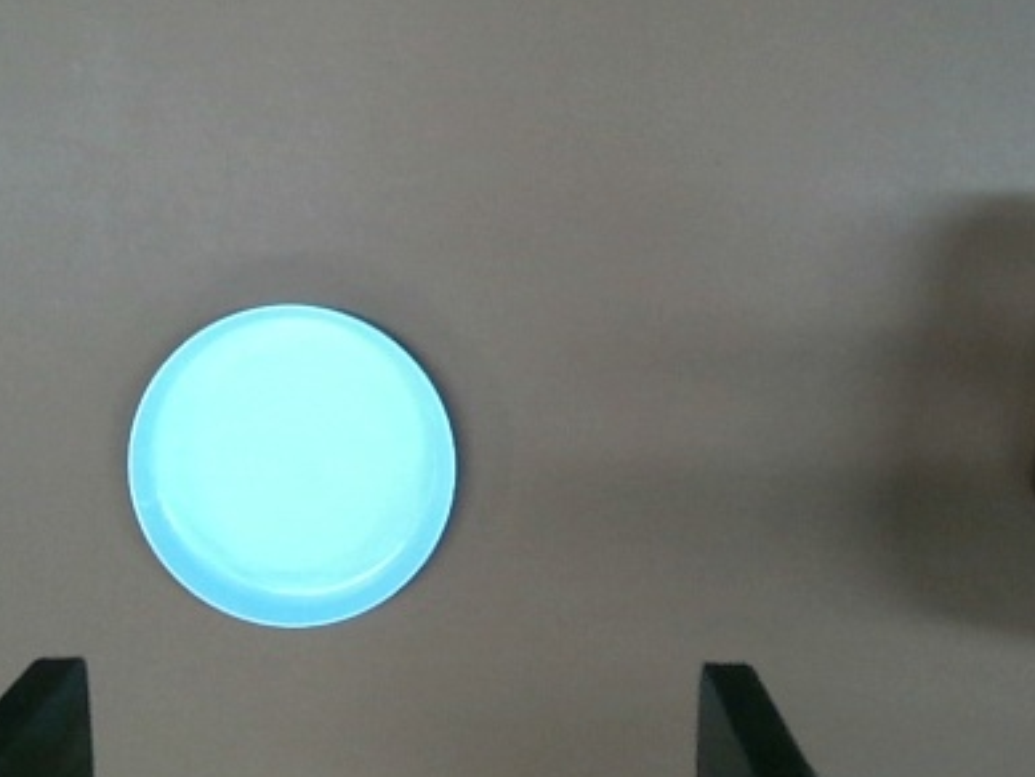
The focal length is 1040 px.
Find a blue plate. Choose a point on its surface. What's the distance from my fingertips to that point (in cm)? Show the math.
Where the fingertips would meet: pixel (393, 720), depth ≈ 16.4 cm
Blue plate: pixel (294, 466), depth ≈ 60.1 cm
Forward = object depth - fingertip depth = 60.1 - 16.4 = 43.7 cm
Right of the fingertips ≈ -8.5 cm
Down from the fingertips ≈ 1.7 cm
Distance = √(forward² + right² + down²) = √(43.7² + (-8.5)² + 1.7²) = 44.6 cm
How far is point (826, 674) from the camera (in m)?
0.61
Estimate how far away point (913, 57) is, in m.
0.58
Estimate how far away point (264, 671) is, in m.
0.61
